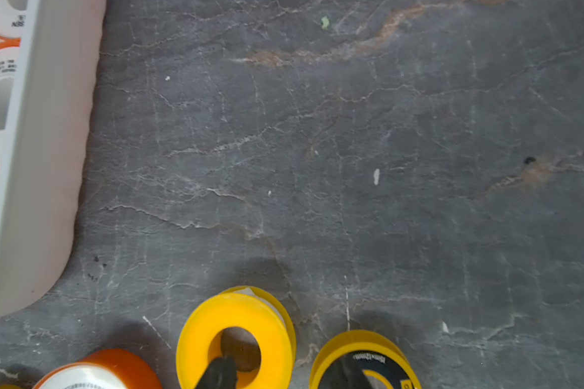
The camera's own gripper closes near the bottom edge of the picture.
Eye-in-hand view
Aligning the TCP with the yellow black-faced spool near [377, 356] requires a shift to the right.
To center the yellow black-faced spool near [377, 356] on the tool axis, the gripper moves 0.046 metres to the right and 0.057 metres down.
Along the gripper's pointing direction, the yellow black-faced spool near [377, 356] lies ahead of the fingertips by 0.049 metres.
